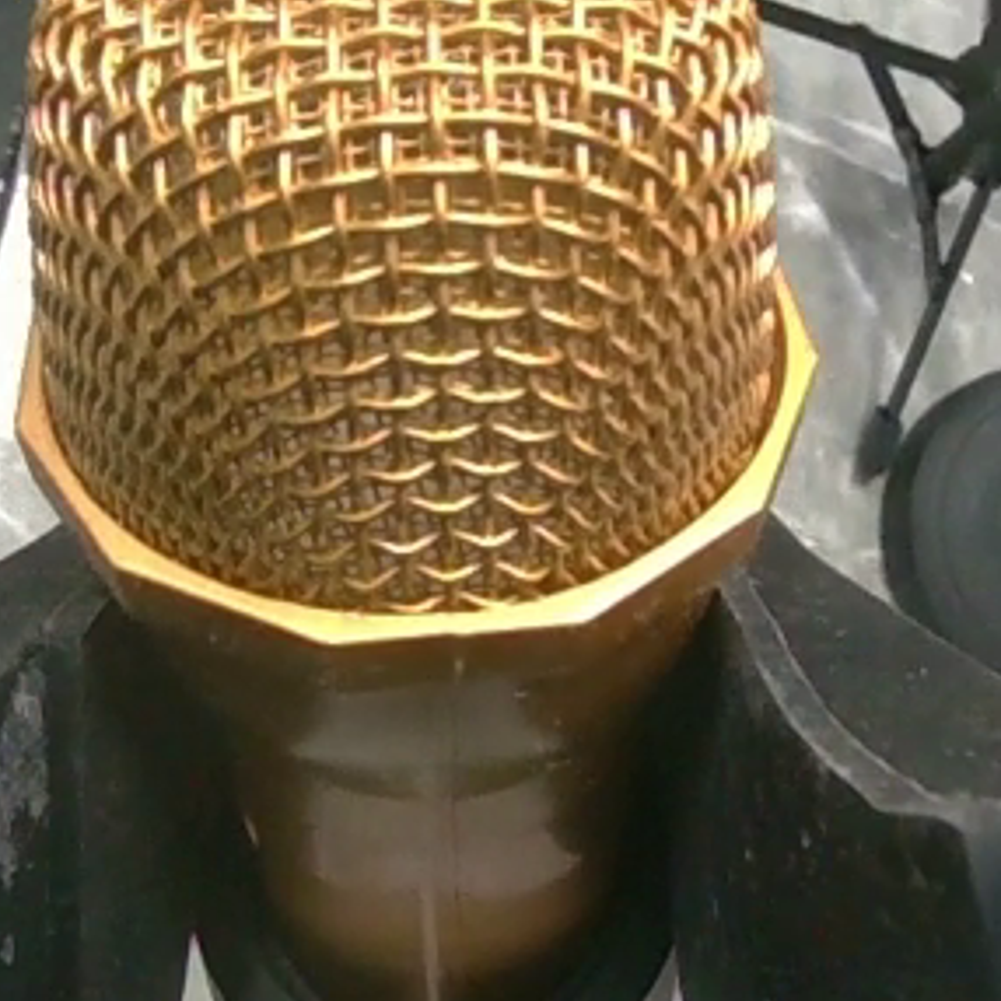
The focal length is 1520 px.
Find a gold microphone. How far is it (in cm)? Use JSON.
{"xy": [421, 355], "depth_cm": 7.8}
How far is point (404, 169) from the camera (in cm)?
7.6
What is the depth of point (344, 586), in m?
0.081
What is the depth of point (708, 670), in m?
0.094
